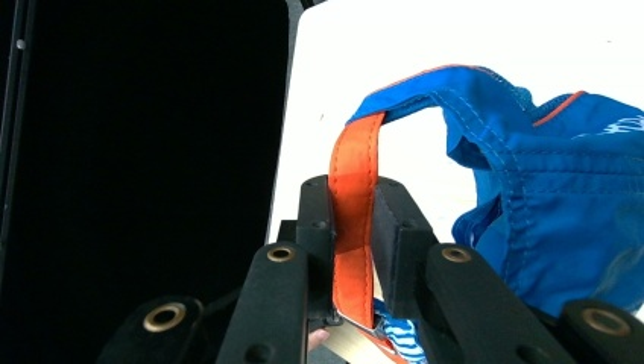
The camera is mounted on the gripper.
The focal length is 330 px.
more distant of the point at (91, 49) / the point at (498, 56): the point at (91, 49)
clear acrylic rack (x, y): no clear acrylic rack in view
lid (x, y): not in this picture
